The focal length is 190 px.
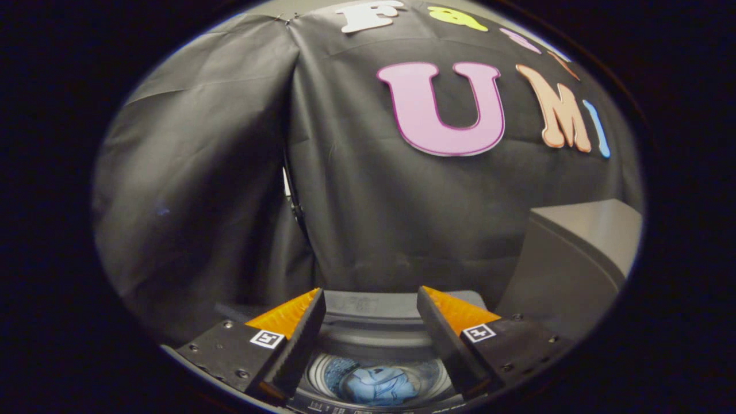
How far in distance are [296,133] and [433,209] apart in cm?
29.9

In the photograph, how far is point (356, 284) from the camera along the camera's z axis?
38.0cm

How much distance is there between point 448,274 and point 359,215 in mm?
211

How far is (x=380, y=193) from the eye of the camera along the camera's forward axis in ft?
0.997

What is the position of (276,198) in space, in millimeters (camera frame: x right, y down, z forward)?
(-211, -42, 377)

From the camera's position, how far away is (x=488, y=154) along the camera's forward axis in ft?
0.835

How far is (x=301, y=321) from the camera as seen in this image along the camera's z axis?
0.089m

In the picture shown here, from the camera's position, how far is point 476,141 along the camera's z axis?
0.842 feet

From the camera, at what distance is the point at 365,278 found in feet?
1.199

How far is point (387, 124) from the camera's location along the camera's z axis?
272mm

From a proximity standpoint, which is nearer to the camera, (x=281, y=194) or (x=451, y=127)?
(x=451, y=127)

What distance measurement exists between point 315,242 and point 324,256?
3.8 centimetres

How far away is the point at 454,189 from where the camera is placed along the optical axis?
0.279 meters

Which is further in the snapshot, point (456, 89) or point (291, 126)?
point (291, 126)

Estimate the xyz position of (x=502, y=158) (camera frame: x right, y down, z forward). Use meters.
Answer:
(0.219, -0.109, 0.250)

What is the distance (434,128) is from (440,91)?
0.088m

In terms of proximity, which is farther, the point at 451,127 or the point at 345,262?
the point at 345,262

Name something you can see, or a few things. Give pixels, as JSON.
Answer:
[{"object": "washing machine", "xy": [380, 322]}, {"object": "drum", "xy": [328, 376]}]
